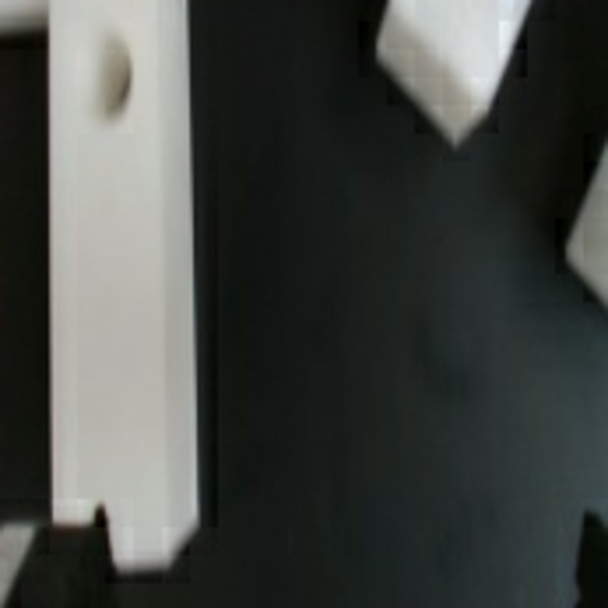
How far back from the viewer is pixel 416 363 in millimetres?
174

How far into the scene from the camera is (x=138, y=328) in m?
0.15

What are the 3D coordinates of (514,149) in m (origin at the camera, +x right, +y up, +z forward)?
(0.067, 0.028, 0.176)

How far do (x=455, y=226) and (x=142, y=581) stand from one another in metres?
0.12

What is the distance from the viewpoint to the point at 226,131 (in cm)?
18.2

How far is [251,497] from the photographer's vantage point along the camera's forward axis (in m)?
0.17

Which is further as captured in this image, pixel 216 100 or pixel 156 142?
pixel 216 100

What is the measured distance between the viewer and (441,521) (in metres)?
0.17

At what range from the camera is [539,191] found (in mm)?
175

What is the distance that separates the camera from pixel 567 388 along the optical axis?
6.70 inches

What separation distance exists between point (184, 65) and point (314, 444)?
0.263 ft

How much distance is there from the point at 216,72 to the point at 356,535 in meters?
0.10

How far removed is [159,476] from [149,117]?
0.180 feet

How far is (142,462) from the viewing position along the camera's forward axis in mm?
147

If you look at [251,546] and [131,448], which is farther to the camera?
[251,546]

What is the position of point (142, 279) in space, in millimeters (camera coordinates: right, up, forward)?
(-44, 4, 150)

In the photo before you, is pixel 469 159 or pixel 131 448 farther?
pixel 469 159

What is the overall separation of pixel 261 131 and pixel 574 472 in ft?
0.37

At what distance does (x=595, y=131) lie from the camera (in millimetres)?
175

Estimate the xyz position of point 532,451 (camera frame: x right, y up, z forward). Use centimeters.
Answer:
(6.9, -2.5, 17.0)

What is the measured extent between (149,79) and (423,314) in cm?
9.1
